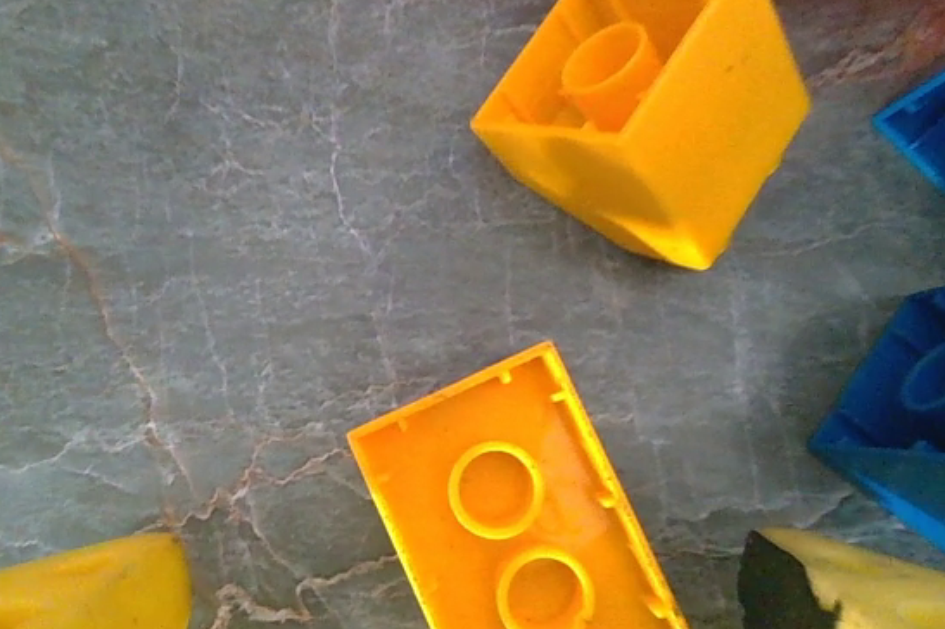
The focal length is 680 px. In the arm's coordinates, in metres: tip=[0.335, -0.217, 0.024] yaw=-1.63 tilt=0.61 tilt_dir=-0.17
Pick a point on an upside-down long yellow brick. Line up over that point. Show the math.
Upside-down long yellow brick: at (541, 557)
Spot straight below the gripper: (454, 567)
Gap right in the image ≈ 0.012 m
Gap up in the image ≈ 0.002 m
Image right, in the arm's axes = (cos(yaw), sin(yaw)) = (cos(-1.63), sin(-1.63)) = (-0.059, -0.998)
Image up, in the arm's axes = (-sin(yaw), cos(yaw)) = (0.998, -0.059)
Move = gap right × image right + gap up × image up = 0.012 × (-0.059, -0.998) + 0.002 × (0.998, -0.059) = (0.001, -0.012) m
Goal = tip + move = (0.335, -0.217) + (0.001, -0.012) = (0.336, -0.229) m
Distance to move = √(0.001² + (-0.012)²) = 0.012 m
Lined up before the move (within 0.02 m)? 0.012 < 0.02, so yes
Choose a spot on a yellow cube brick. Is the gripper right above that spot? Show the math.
Yellow cube brick: at (648, 106)
Spot straight below the gripper: (454, 567)
Gap right in the image ≈ 0.023 m
Gap up in the image ≈ 0.057 m
Image right, in the arm's axes = (cos(yaw), sin(yaw)) = (cos(-1.63), sin(-1.63)) = (-0.059, -0.998)
Image up, in the arm's axes = (-sin(yaw), cos(yaw)) = (0.998, -0.059)
Move = gap right × image right + gap up × image up = 0.023 × (-0.059, -0.998) + 0.057 × (0.998, -0.059) = (0.056, -0.026) m
Goal = tip + move = (0.335, -0.217) + (0.056, -0.026) = (0.391, -0.243) m
Distance to move = √(0.056² + (-0.026)²) = 0.062 m
Lined up (within 0.02 m)? 0.062 ≥ 0.02, so no
